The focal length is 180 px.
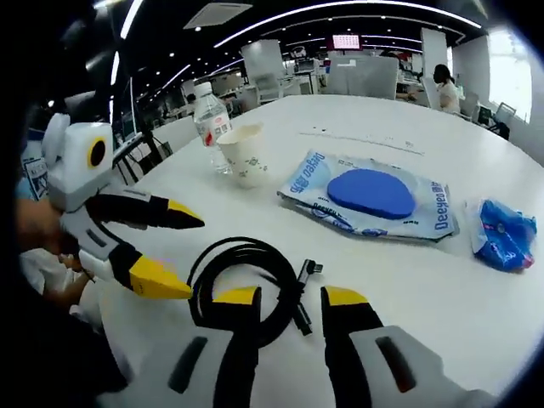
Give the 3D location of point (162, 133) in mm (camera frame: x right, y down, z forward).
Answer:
(-1420, -851, 1576)

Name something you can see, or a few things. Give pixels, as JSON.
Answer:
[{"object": "coiled black cable", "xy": [242, 276]}]

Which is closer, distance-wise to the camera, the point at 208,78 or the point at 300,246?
the point at 300,246

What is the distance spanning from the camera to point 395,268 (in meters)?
0.144

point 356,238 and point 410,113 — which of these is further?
point 410,113

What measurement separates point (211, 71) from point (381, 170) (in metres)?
6.144

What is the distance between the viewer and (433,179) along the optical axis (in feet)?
0.709

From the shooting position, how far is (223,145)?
9.31 inches

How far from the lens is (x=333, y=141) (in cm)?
35.6

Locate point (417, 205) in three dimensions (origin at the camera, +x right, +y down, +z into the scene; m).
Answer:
(0.166, -0.003, 0.184)

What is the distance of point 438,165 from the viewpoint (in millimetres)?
241

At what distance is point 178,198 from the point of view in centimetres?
31.2

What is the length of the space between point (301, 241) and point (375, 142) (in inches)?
11.00

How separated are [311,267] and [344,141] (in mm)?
291

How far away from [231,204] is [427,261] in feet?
0.873

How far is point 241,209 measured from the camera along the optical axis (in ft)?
0.815

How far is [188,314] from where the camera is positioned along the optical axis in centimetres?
14.4

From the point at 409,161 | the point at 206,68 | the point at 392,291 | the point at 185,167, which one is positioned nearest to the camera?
the point at 392,291
